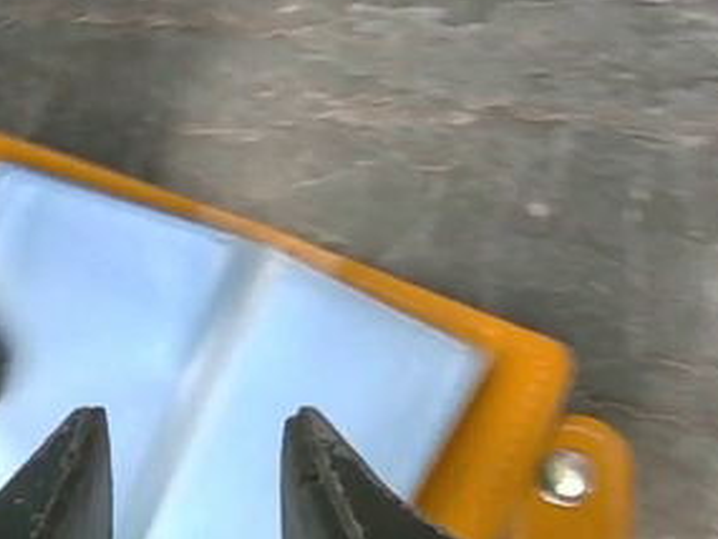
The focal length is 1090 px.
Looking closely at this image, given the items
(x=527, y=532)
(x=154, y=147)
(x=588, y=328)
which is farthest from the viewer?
(x=154, y=147)

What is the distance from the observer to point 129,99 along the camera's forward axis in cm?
25.8

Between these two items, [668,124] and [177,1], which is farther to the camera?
[177,1]

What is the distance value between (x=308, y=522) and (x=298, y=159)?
150mm

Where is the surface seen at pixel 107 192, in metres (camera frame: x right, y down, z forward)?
(-0.055, -0.017, 0.231)

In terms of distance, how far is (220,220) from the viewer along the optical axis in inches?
9.77

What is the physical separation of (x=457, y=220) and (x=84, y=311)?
0.271 feet

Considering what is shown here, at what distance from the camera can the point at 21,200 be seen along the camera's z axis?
22.3 centimetres

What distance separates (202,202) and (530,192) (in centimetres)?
7.3

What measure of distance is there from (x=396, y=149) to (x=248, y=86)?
3.8 cm

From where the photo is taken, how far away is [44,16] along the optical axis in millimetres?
264

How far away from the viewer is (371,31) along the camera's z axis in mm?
249

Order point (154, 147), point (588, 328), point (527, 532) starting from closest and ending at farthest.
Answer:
point (527, 532)
point (588, 328)
point (154, 147)

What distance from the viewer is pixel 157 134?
25.6 cm

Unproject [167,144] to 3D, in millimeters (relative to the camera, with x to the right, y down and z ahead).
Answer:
(-46, -29, 255)

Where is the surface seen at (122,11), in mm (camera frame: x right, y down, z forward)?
(-58, -63, 260)

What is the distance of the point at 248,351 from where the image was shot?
0.23m

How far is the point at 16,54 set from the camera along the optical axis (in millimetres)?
265

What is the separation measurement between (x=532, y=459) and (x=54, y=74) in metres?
0.15

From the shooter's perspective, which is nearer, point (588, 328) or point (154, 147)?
point (588, 328)

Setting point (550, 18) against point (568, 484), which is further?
point (550, 18)

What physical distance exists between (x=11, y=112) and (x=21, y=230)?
2.07 inches

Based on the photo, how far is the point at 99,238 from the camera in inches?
8.90
